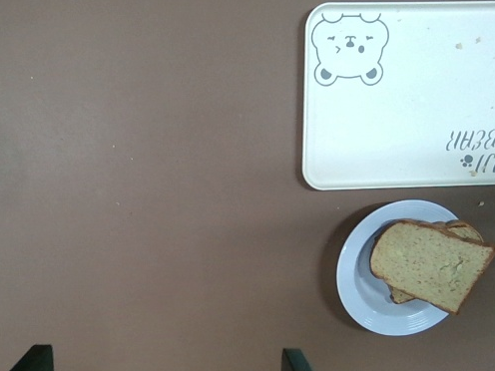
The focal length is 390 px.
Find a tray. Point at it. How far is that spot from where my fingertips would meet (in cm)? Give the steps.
Where the fingertips would meet: at (168, 369), depth ~ 16.4 cm
Tray: at (407, 79), depth ~ 57.7 cm
Ahead = object depth - fingertip depth = 57.7 - 16.4 = 41.3 cm
Right of the fingertips ~ 33.3 cm
Down from the fingertips ~ -28.0 cm
Total distance = sqrt(ahead**2 + right**2 + down**2) = sqrt(41.3**2 + 33.3**2 + (-28.0)**2) = 60.0 cm
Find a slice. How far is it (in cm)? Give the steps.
Location: (425, 261)
Edge pixels: (414, 297), (442, 231)
Size in the image = sqrt((442 - 414)**2 + (297 - 231)**2) = 72 px
Physical size ~ 10.7 cm
Depth = focal length * physical size / size in the image = 390 * 10.7 / 72 = 58.0 cm
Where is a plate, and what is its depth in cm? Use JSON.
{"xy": [367, 303], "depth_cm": 61.9}
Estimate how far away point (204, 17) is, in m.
0.547
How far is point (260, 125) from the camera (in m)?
0.579
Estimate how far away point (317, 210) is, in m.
0.608
